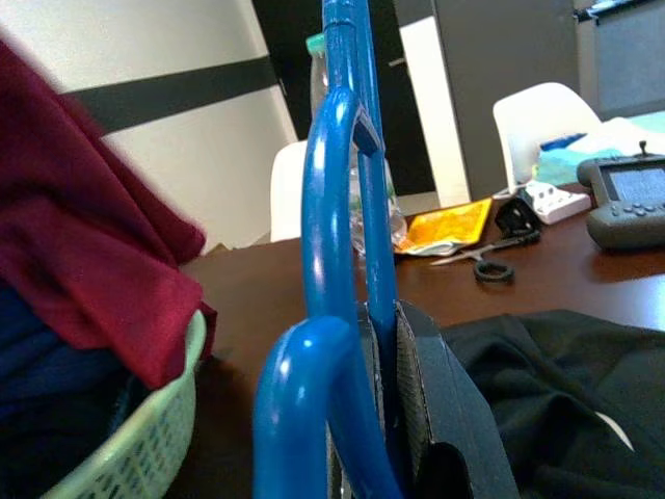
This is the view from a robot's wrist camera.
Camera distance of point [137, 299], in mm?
236 millimetres from the camera.
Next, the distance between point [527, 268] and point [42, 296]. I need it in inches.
Approximately 16.8 inches.
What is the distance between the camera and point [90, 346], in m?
The camera is 0.225 metres from point [90, 346].
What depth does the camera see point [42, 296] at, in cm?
I'd estimate 21.8 centimetres.
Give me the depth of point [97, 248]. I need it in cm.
Around 23.5 centimetres.
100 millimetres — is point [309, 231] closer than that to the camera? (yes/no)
yes
